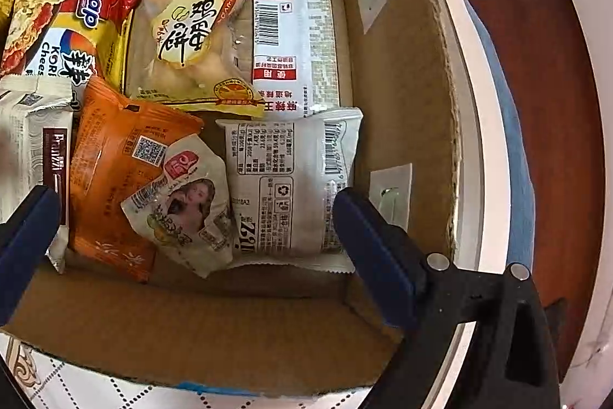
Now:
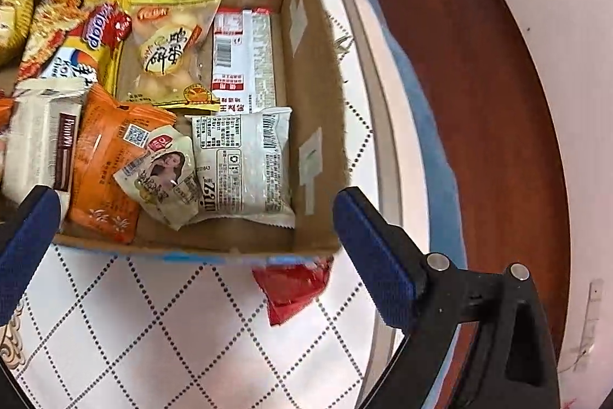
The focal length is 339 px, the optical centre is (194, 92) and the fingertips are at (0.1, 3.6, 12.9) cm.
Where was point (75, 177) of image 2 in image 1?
[73, 204]
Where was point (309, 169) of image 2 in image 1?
[386, 206]
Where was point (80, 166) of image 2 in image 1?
[78, 192]
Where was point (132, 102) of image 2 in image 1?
[145, 100]
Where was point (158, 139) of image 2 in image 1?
[178, 158]
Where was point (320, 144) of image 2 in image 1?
[408, 177]
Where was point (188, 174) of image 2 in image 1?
[220, 211]
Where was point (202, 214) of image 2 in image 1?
[237, 260]
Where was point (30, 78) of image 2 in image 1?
[13, 73]
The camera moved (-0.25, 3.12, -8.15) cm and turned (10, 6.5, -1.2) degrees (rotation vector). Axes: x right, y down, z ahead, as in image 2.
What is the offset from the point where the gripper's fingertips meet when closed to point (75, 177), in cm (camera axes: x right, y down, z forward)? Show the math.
Same point in image 1: (73, 204)
Lens distortion: noticeable, but triangulation still works here
Without the rotation = (73, 204) rotated by (-10, -6.5, 1.2) degrees = (12, 279)
Parallax in y = 279 - 177 = 102 px
Pixels from centre = 279 - 92 = 187 px
Depth = (focal length × move down - pixels from centre × move ahead) / parallax = (339 × 3.12 - 187 × (-8.15)) / 102 = (1057.68 - (-1524.05)) / 102 = 2581.73 / 102 = 25.3 cm
Right of the camera ≈ -9.5 cm
Down from the camera ≈ 6.8 cm
From the fingertips = (right, down, depth) - fingertips = (-9.5, 6.8, 25.3) - (0.1, 3.6, 12.9) = (-9.6, 3.2, 12.4) cm
Between the fingers? no
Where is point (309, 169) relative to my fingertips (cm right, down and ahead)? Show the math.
Same point in image 1: (386, 206)
Lens distortion: too large to triangulate
Depth ≈ 21.5 cm
Right of the camera ≈ 7.7 cm
Down from the camera ≈ 5.2 cm
From the fingertips = (right, down, depth) - fingertips = (7.7, 5.2, 21.5) - (0.1, 3.6, 12.9) = (7.6, 1.6, 8.6) cm
Between the fingers? no
